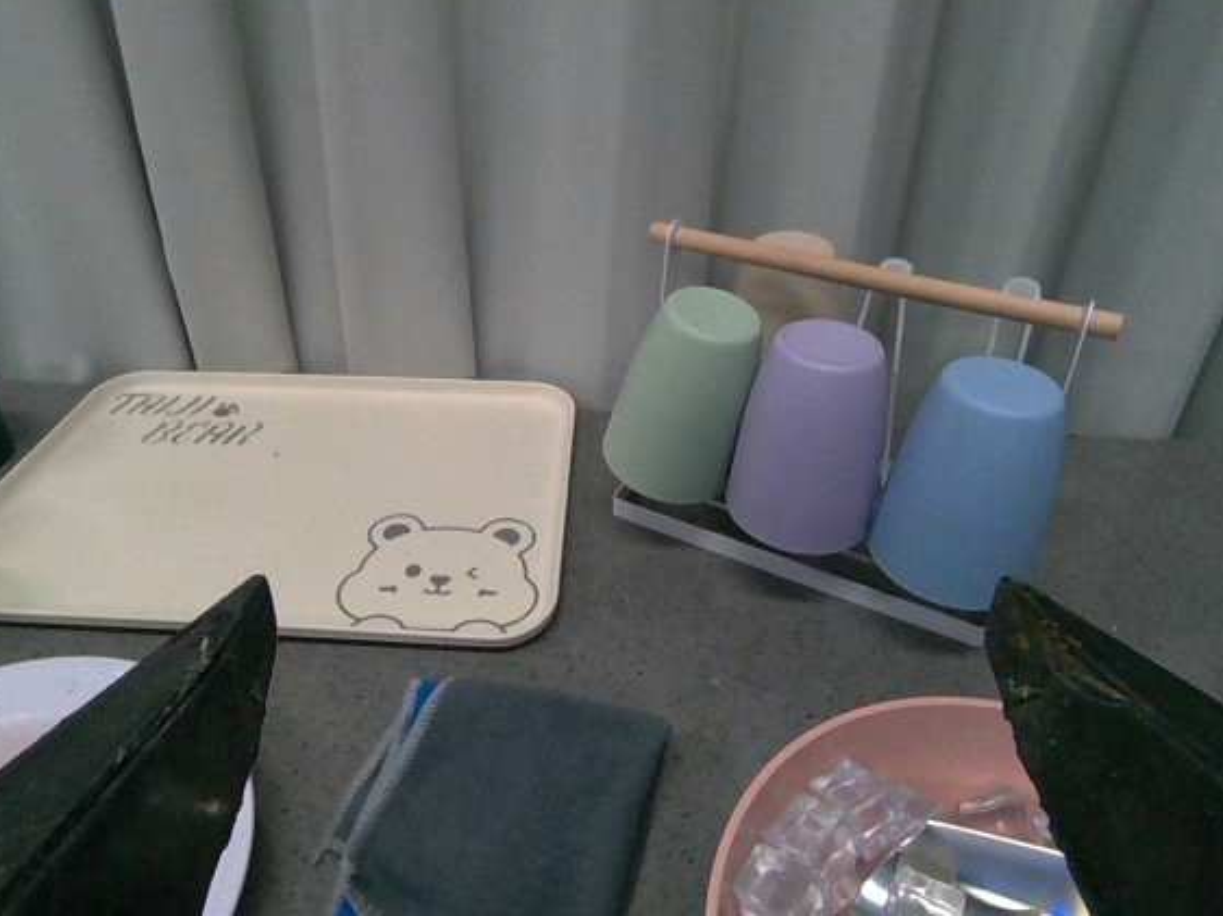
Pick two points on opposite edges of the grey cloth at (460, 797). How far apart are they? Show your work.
True span ≈ 13.5 cm
Opposite edges: (347, 797), (649, 797)
Span in pixels = 649 - 347 = 302 px
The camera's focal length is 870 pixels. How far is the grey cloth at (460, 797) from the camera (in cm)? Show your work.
Distance from the camera = focal length · true span / span in pixels = 870 · 13.5 / 302 = 38.9 cm
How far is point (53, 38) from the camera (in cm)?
56.7
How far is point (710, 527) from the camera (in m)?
0.529
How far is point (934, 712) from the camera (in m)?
0.311
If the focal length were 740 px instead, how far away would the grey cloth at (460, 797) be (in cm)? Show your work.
Distance from the camera = focal length · true span / span in pixels = 740 · 13.5 / 302 = 33.1 cm
